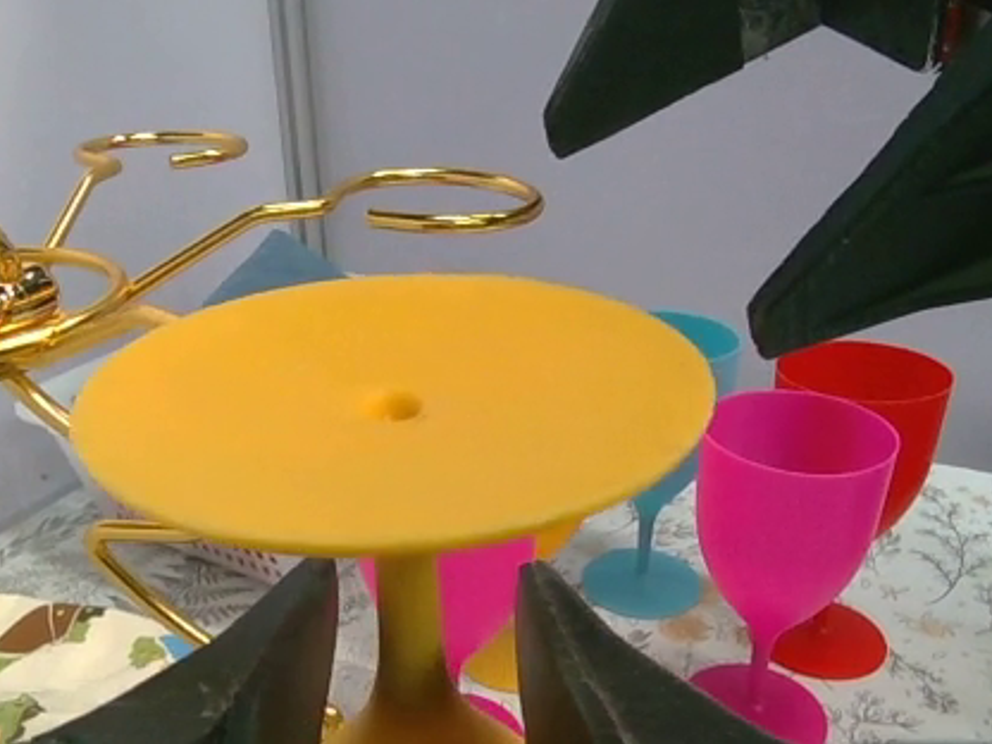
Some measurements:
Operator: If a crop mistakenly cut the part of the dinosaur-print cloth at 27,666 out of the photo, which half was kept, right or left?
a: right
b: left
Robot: a: right
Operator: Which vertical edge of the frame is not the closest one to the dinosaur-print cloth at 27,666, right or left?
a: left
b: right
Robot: b: right
